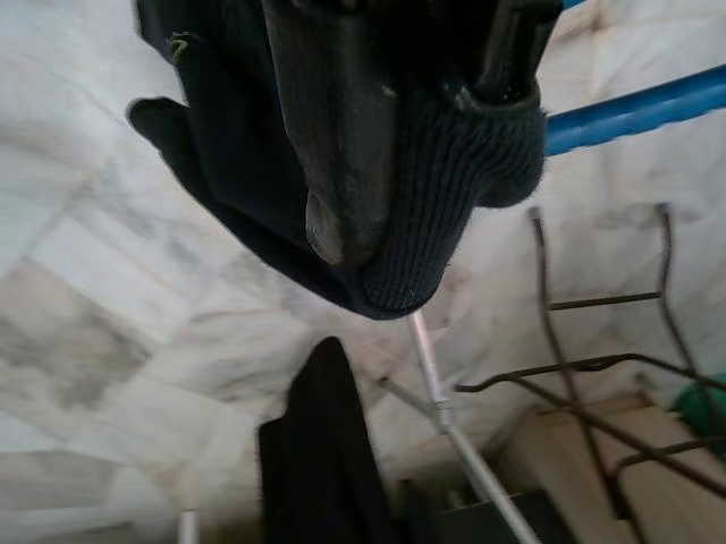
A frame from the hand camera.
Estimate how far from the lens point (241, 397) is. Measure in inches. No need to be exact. around 43 in
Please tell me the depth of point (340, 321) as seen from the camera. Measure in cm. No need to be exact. around 104 cm
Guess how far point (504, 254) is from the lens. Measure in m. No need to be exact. around 1.06 m
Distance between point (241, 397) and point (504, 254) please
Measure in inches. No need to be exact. around 28 in
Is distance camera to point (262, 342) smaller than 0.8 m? no
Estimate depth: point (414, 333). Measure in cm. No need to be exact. around 92 cm
